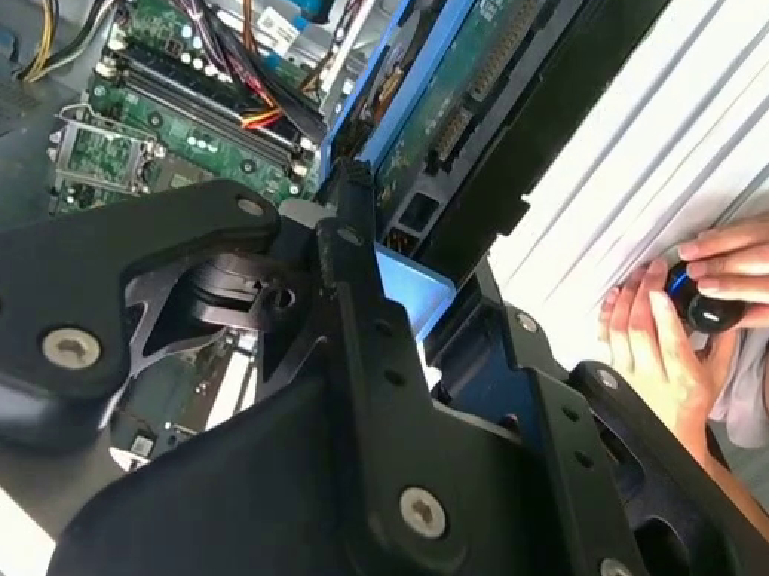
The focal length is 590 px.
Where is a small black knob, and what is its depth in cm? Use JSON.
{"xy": [705, 315], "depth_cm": 45.5}
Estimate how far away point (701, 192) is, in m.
0.46
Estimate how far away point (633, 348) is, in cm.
47.6
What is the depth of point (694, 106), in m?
0.43
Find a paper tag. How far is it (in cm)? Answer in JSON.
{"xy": [270, 23], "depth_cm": 35.8}
